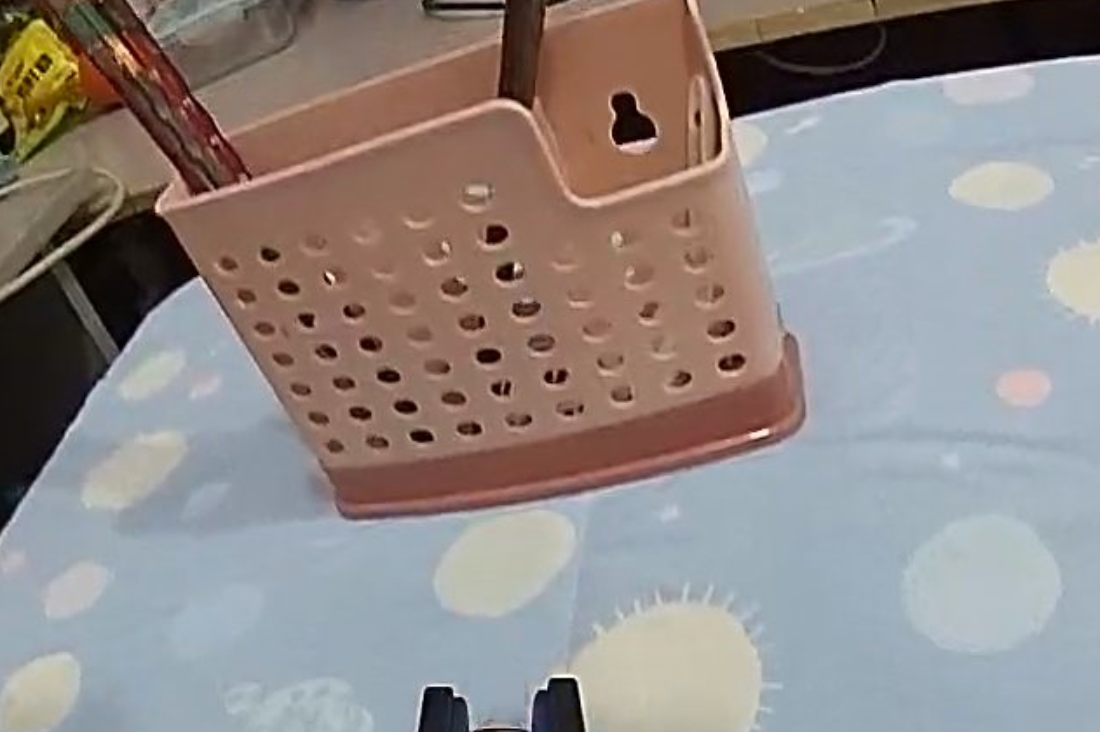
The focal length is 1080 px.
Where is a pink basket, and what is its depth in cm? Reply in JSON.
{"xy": [482, 297], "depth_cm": 33.9}
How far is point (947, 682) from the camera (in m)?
0.267
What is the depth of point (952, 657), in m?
0.271
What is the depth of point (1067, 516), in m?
0.289
